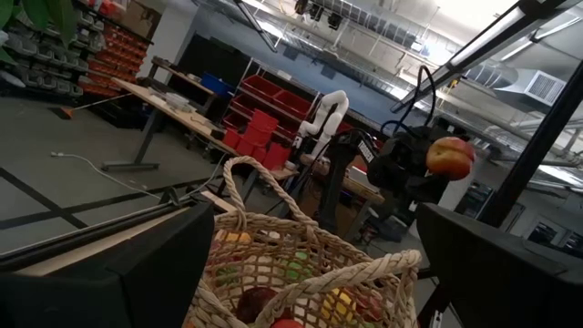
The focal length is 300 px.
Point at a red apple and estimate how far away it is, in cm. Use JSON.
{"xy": [450, 153], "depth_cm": 43.7}
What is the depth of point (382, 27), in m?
3.570
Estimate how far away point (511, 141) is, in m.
4.262
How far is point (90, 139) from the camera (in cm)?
305.2
